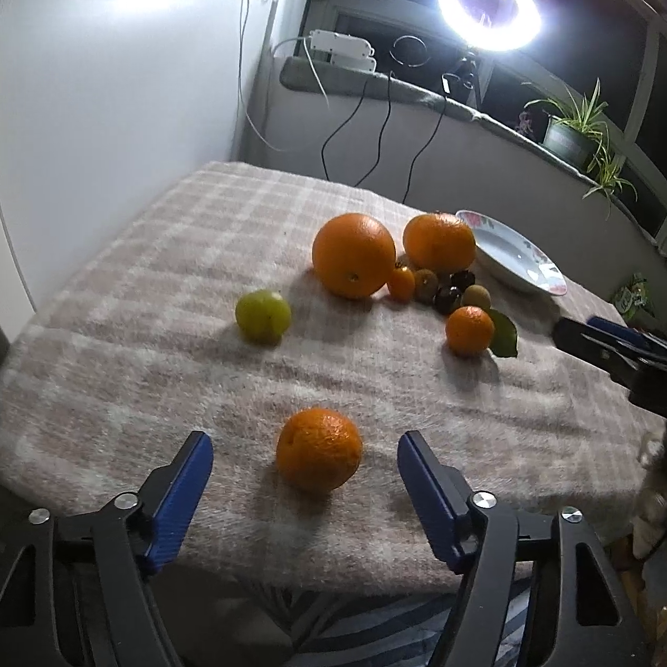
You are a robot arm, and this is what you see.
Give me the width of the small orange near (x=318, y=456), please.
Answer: 3.7 centimetres
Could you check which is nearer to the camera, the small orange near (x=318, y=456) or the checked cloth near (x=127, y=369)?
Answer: the small orange
